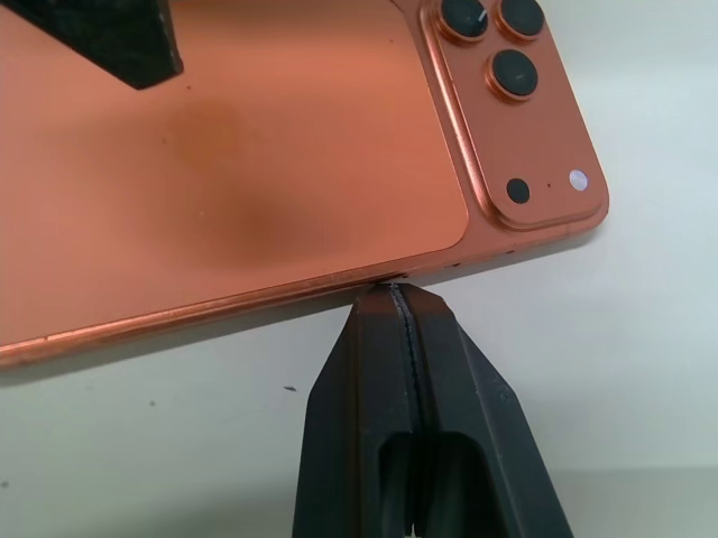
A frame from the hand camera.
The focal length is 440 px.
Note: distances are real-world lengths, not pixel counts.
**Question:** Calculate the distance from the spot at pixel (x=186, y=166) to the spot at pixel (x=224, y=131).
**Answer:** Straight-line distance, the spot at pixel (x=186, y=166) to the spot at pixel (x=224, y=131): 0.4 inches.

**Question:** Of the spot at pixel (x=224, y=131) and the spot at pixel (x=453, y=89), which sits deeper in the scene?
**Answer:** Given the spot at pixel (x=224, y=131) and the spot at pixel (x=453, y=89), the farther one from the lens is the spot at pixel (x=453, y=89).

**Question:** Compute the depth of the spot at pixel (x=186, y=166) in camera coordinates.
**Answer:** The scene depth at the spot at pixel (x=186, y=166) is 3.3 inches.

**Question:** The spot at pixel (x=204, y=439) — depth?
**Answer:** The camera is separated from the spot at pixel (x=204, y=439) by 3.5 inches.

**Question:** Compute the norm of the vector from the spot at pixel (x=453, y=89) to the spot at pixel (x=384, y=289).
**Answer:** The segment joining the spot at pixel (x=453, y=89) and the spot at pixel (x=384, y=289) has a length of 2.2 inches.

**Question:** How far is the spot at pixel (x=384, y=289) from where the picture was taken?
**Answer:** The distance between the lens and the spot at pixel (x=384, y=289) is 3.5 inches.

